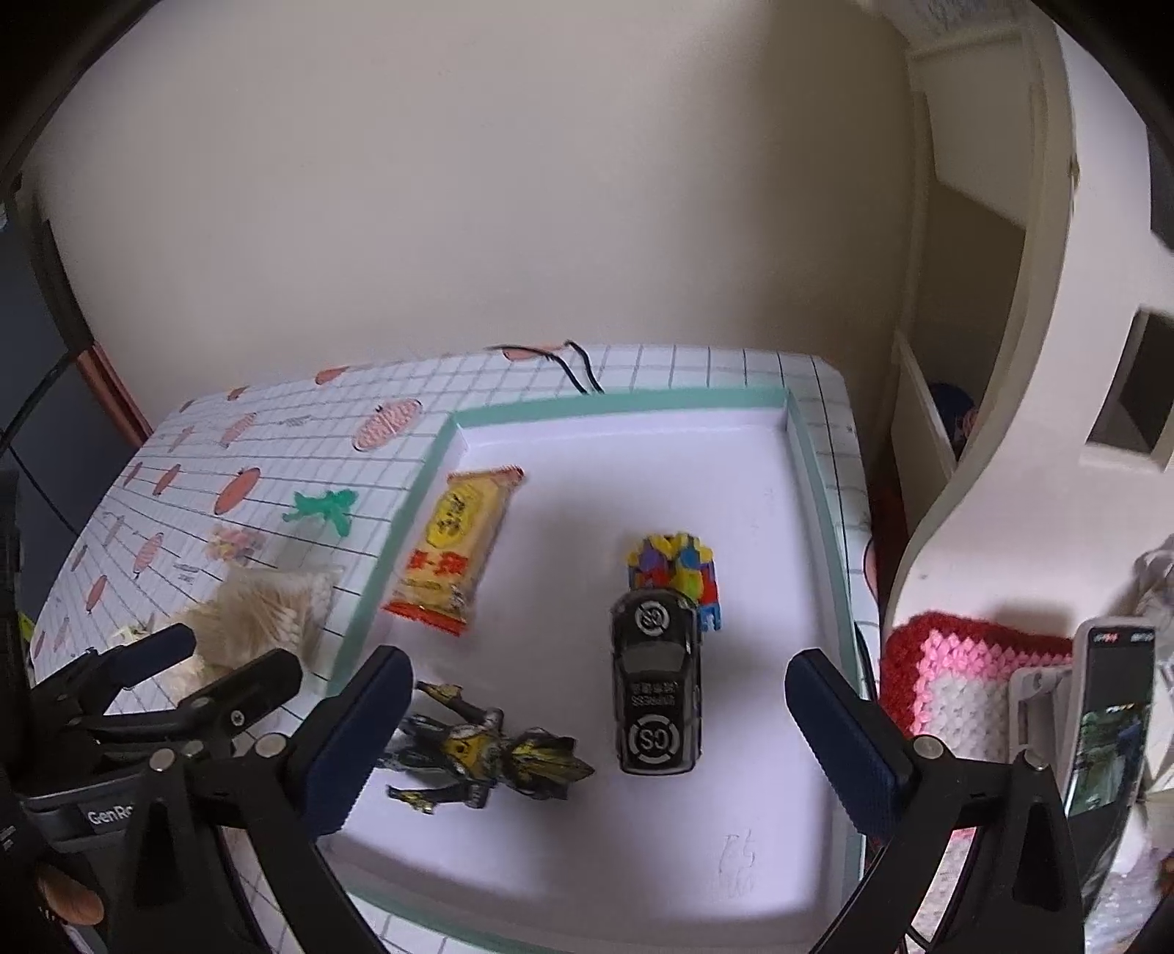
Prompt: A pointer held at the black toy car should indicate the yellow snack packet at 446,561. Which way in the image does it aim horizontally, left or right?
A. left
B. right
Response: A.

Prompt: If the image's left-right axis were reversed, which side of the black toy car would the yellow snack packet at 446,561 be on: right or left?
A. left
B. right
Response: B.

